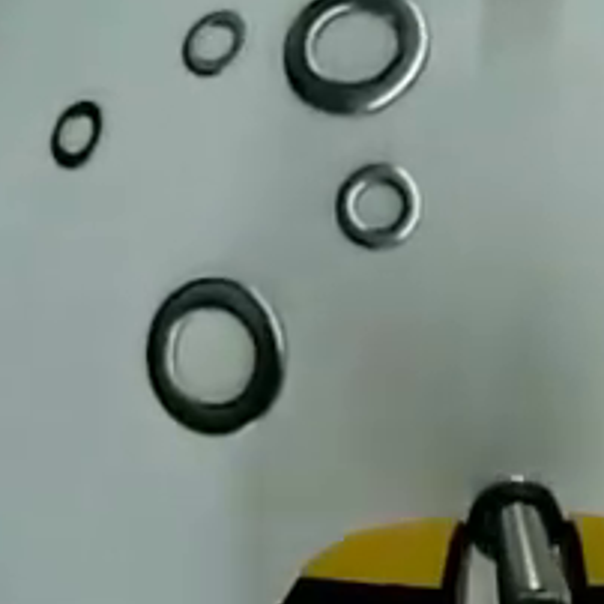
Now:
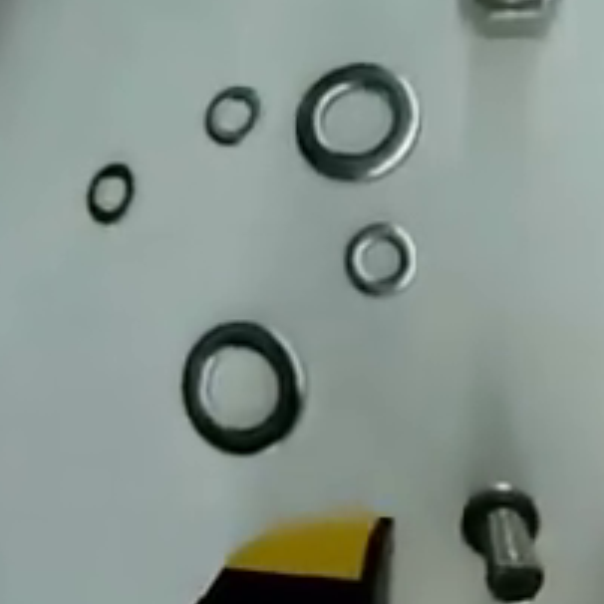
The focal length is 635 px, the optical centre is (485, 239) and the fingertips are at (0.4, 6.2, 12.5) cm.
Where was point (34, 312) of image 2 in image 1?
out of view
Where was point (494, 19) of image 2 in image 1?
out of view
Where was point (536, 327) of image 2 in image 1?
[560, 287]
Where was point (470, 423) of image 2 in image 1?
[480, 400]
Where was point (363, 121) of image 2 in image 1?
[362, 46]
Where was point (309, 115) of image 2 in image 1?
[300, 40]
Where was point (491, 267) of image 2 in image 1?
[509, 216]
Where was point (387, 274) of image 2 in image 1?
[386, 222]
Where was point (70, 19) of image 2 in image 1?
out of view
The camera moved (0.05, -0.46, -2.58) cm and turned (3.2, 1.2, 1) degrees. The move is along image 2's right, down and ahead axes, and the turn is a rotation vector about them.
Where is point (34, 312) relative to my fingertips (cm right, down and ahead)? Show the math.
Same point in image 1: out of view, so can't triangulate
Depth by eye ≈ 16.3 cm
Right of the camera ≈ -14.3 cm
Down from the camera ≈ 2.3 cm
From the fingertips = (right, down, depth) - fingertips = (-14.3, 2.3, 16.3) - (0.4, 6.2, 12.5) = (-14.7, -3.9, 3.8) cm
Between the fingers? no
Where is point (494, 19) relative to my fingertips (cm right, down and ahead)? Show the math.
Same point in image 1: out of view, so can't triangulate
Depth by eye ≈ 18.1 cm
Right of the camera ≈ 0.3 cm
Down from the camera ≈ -6.5 cm
From the fingertips = (right, down, depth) - fingertips = (0.3, -6.5, 18.1) - (0.4, 6.2, 12.5) = (-0.1, -12.7, 5.6) cm
Between the fingers? no
